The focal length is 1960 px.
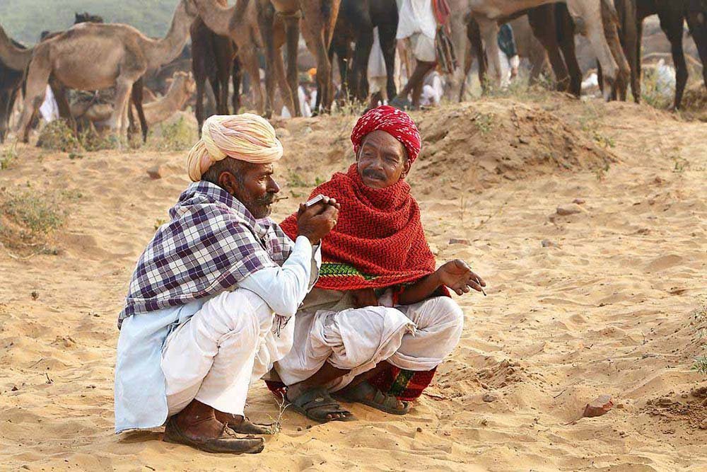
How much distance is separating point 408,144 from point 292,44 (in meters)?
14.8

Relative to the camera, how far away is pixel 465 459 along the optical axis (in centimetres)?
637

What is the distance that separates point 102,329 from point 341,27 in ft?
45.9

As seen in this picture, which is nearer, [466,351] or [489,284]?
[466,351]

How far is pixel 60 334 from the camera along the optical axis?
33.3 feet

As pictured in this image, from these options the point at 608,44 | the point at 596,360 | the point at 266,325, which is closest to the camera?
the point at 266,325

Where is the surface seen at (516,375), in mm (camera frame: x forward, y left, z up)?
(8195, -682, -583)

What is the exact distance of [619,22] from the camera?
22.4 m

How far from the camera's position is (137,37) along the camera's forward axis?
2566 centimetres

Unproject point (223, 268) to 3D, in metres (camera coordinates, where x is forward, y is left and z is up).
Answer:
(5.93, 0.39, -0.10)

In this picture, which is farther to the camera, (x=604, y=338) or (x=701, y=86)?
(x=701, y=86)

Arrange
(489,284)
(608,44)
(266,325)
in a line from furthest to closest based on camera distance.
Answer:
(608,44) → (489,284) → (266,325)

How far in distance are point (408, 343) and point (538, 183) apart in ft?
28.6

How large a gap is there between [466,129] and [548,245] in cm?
371

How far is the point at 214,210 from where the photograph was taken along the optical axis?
5.99m

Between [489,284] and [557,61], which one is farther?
[557,61]

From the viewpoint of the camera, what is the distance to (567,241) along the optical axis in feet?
42.9

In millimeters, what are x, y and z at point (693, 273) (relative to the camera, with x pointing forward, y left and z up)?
(10836, -1884, -207)

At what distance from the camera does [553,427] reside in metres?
7.12

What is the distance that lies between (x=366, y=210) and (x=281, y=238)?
0.65 metres

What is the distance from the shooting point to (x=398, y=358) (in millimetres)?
7129

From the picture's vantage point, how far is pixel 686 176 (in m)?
15.0

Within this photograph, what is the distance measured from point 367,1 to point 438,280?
1593 cm
